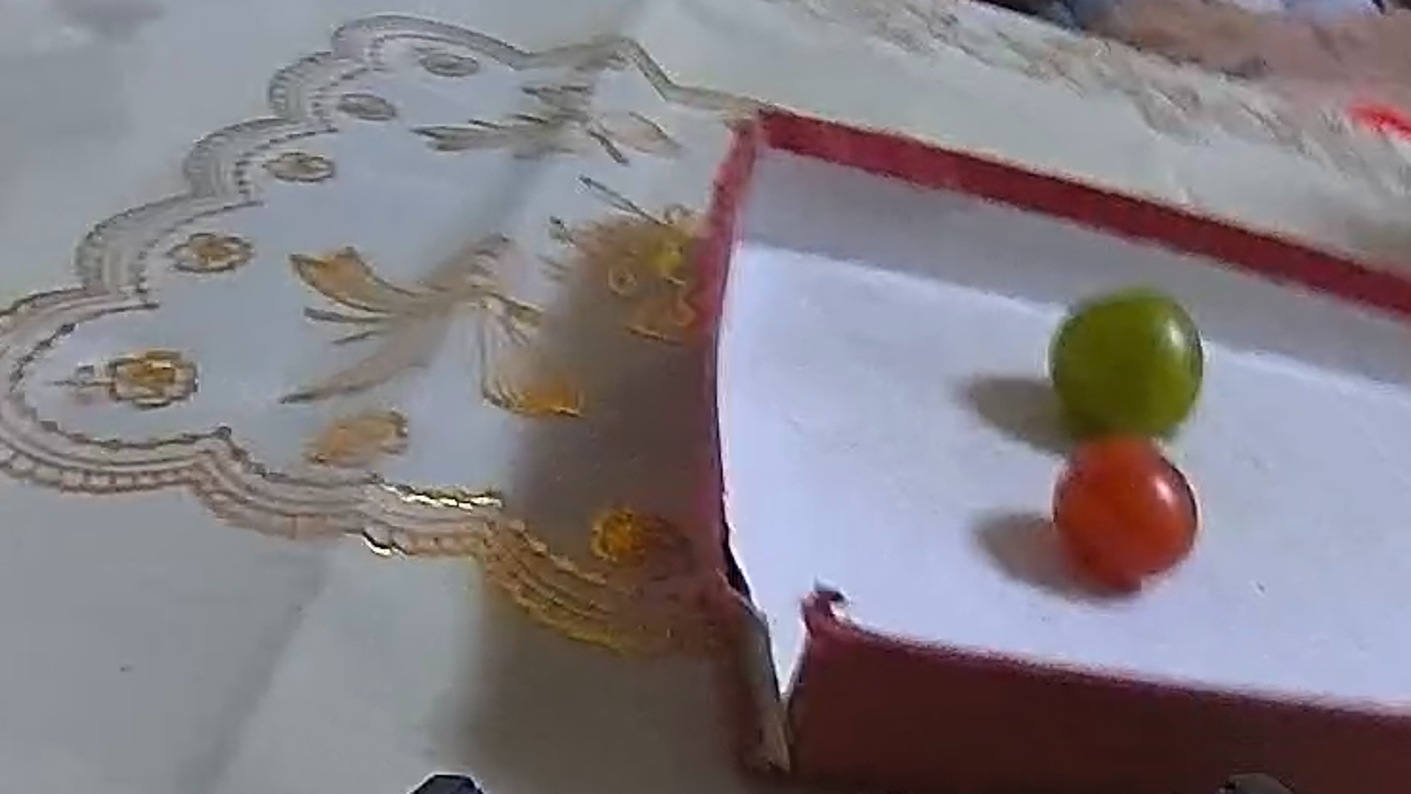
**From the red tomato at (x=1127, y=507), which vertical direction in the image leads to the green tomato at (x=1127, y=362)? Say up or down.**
up

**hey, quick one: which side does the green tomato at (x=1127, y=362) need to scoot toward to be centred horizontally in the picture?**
left

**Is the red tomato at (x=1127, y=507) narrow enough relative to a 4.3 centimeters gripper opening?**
Yes.

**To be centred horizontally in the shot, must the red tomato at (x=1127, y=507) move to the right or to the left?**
left

